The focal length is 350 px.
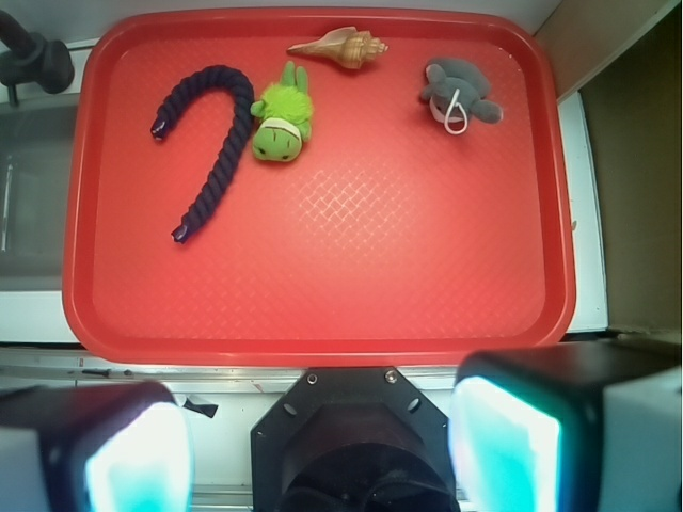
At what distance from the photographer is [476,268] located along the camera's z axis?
28.6 centimetres

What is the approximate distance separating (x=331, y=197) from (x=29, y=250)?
28.3 centimetres

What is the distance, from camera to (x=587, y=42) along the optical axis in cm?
25.6

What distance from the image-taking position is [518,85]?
306 mm

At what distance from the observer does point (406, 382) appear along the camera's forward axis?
0.268 m

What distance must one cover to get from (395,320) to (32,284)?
0.326m

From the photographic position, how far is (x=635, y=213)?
0.882ft

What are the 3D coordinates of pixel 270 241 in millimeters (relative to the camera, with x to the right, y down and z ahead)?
(-44, -16, 286)

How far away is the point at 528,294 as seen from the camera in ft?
0.940

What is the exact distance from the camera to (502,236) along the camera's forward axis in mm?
290

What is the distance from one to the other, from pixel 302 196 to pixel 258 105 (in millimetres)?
79

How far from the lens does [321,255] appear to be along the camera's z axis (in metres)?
0.286

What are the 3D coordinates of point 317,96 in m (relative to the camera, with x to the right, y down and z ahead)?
(-0.006, -0.142, 0.300)

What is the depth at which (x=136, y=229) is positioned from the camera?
28.9 cm

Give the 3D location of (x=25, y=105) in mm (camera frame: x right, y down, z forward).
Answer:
(-301, -157, 321)

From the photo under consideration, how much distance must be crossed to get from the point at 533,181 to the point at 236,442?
0.334m

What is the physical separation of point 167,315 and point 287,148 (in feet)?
0.538

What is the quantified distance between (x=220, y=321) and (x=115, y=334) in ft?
0.285
